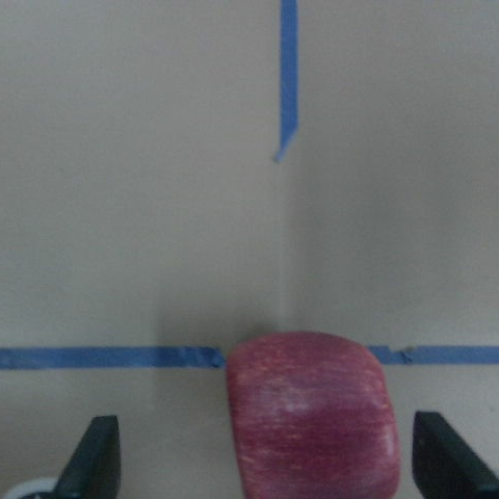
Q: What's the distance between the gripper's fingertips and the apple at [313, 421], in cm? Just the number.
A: 3.1
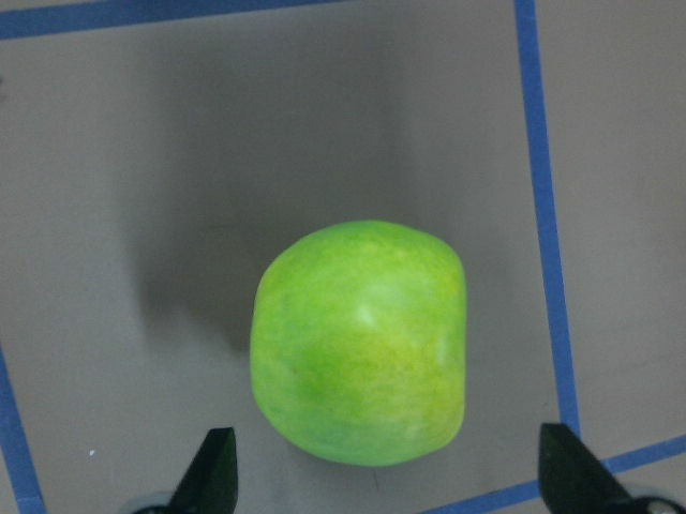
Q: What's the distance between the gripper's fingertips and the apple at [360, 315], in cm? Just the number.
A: 4.2
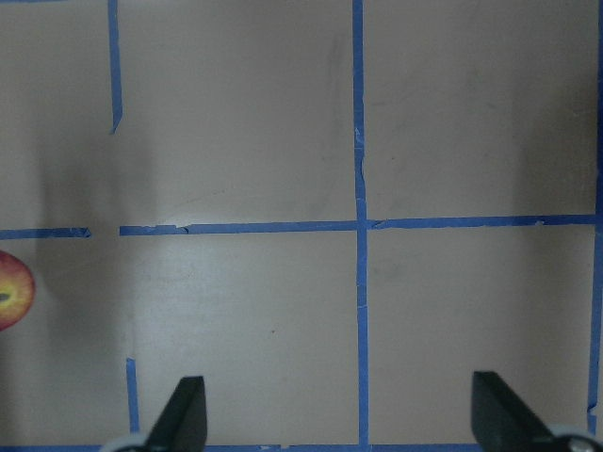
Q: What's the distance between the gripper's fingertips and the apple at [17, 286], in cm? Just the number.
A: 36.8
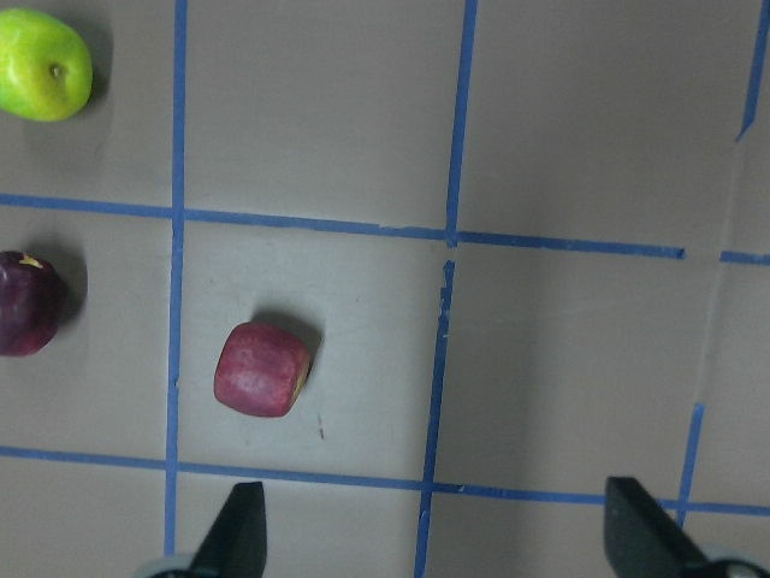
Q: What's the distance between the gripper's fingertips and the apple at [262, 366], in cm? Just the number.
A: 30.2
